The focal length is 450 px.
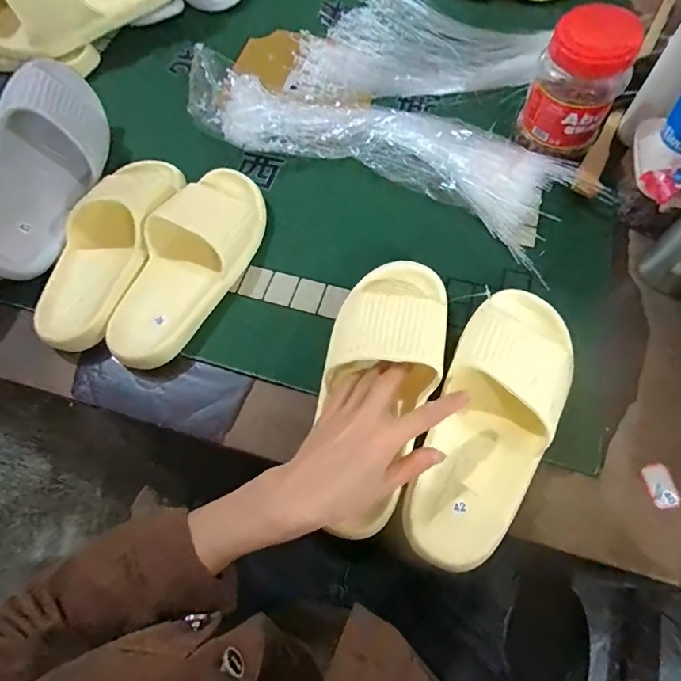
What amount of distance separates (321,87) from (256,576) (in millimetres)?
631

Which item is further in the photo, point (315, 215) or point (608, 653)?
point (608, 653)

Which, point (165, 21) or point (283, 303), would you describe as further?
point (165, 21)

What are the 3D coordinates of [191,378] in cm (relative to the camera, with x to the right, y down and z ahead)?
(-15.3, 3.9, 46.2)

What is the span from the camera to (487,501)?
37.7 cm

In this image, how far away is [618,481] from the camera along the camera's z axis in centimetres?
40.3

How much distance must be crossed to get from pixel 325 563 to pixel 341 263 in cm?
34.6

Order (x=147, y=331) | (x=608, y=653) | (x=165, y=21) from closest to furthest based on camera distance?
1. (x=147, y=331)
2. (x=165, y=21)
3. (x=608, y=653)

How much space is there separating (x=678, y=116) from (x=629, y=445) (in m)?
0.34

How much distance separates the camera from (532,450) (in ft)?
1.27

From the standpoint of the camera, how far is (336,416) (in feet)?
1.19

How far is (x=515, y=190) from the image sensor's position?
0.52m

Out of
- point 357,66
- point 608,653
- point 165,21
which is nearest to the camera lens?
point 357,66

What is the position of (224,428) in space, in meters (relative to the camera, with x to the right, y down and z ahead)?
(-0.112, 0.084, 0.434)

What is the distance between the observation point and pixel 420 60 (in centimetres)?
64.9

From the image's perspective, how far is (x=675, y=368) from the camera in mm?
443

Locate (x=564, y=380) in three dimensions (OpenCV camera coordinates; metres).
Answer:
(0.204, 0.036, 0.410)

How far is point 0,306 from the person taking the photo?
487 mm

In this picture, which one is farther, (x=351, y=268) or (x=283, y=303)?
(x=351, y=268)

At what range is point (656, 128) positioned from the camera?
0.49m

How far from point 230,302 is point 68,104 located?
1.091ft

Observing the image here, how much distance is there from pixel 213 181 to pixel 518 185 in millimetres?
355

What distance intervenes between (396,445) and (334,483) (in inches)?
2.25
